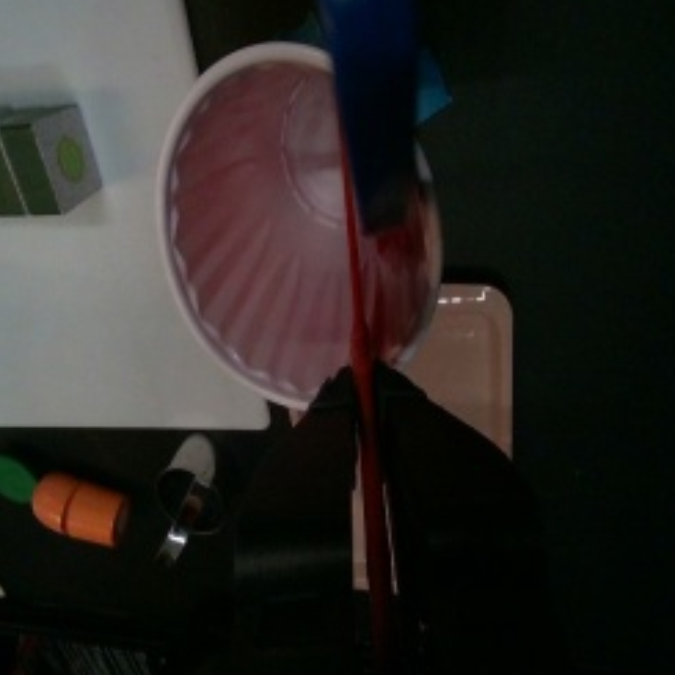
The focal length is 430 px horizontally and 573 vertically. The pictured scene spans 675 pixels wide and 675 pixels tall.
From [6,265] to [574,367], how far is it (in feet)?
1.359

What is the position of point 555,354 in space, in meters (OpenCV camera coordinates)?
(0.145, 0.008, 0.282)

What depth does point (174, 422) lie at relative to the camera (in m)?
0.362

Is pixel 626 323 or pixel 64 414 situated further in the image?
pixel 64 414

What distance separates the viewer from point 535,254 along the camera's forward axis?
258 mm

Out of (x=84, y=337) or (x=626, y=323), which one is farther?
(x=84, y=337)

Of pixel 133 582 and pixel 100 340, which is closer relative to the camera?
pixel 100 340

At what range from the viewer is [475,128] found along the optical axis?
0.772 feet

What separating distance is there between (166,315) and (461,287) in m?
0.211

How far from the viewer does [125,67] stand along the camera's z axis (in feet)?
0.827

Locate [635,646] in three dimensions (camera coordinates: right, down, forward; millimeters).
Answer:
(274, 213, 388)

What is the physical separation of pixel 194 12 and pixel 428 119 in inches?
5.35

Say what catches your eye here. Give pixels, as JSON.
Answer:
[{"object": "red knife", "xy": [362, 345]}]

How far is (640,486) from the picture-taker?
0.314m

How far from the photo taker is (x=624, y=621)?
1.233 feet

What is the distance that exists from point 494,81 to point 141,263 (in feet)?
0.797

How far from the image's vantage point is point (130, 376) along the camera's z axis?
0.350 meters

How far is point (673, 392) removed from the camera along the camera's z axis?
27.9 centimetres
